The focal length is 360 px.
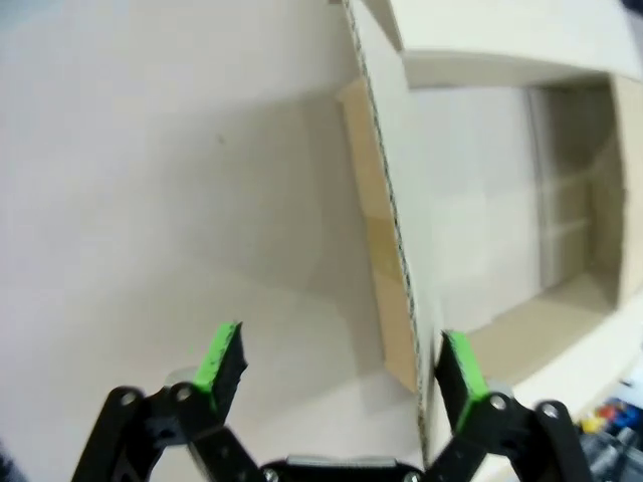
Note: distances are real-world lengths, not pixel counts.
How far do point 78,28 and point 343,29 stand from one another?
234mm

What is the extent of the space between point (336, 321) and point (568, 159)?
1.081 feet

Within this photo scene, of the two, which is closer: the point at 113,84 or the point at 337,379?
the point at 113,84

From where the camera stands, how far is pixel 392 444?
34.2cm

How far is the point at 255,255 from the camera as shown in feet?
0.911

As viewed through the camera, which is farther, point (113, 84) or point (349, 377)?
point (349, 377)

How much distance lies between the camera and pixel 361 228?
0.997 feet

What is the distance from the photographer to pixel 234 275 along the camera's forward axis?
0.899 ft

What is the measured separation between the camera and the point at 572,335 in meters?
0.278

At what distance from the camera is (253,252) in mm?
277

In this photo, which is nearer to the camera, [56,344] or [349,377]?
[56,344]

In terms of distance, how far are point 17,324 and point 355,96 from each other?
331 mm

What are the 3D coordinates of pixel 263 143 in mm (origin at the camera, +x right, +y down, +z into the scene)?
(-51, -91, 270)

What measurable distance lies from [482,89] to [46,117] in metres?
0.385

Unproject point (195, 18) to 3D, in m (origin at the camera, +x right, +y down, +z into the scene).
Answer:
(-0.109, -0.198, 0.238)

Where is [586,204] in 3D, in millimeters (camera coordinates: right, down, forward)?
(321, -69, 371)

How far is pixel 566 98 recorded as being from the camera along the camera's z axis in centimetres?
34.3

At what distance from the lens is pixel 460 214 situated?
0.307 meters

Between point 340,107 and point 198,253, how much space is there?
6.48 inches

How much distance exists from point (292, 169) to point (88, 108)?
0.174 metres

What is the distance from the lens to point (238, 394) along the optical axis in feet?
0.929
